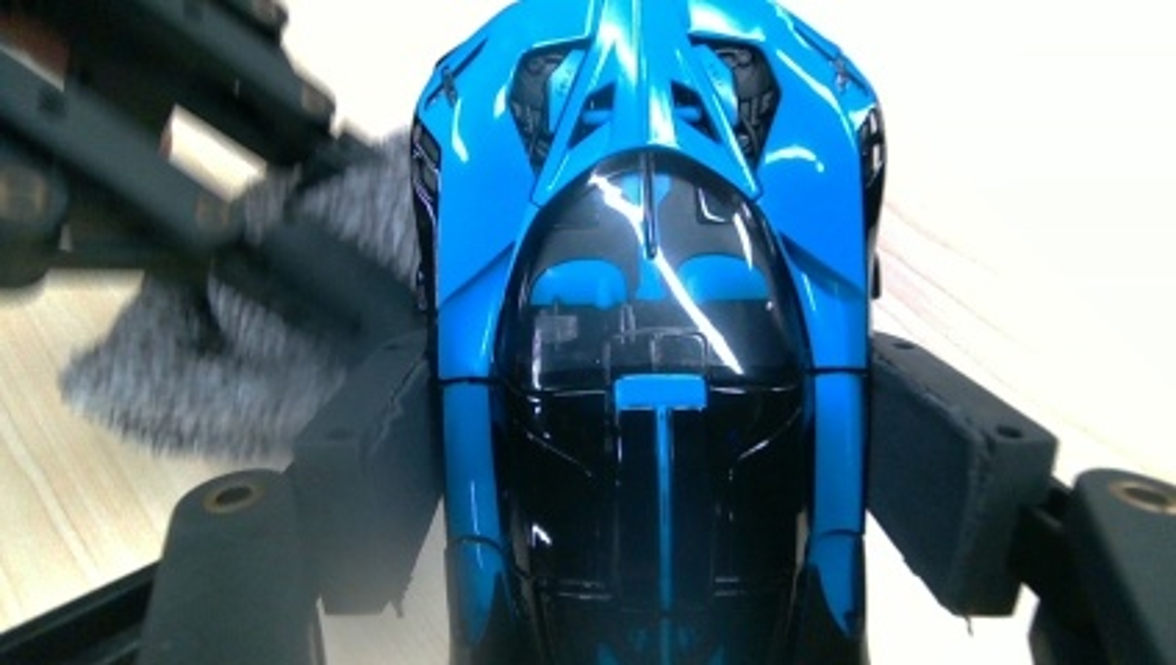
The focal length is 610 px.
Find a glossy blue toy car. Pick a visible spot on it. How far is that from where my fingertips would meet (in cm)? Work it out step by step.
Where the fingertips would meet: pixel (634, 366), depth ≈ 11.2 cm
Glossy blue toy car: pixel (650, 148), depth ≈ 7.5 cm
Ahead = object depth - fingertip depth = 7.5 - 11.2 = -3.7 cm
Right of the fingertips ≈ -0.1 cm
Down from the fingertips ≈ -2.9 cm
Total distance = √(ahead² + right² + down²) = √((-3.7)² + (-0.1)² + (-2.9)²) = 4.7 cm
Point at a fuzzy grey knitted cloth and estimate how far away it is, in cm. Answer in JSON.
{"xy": [201, 380], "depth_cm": 12.0}
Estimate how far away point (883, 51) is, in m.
0.236
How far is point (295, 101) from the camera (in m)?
0.118
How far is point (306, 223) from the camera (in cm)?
10.4
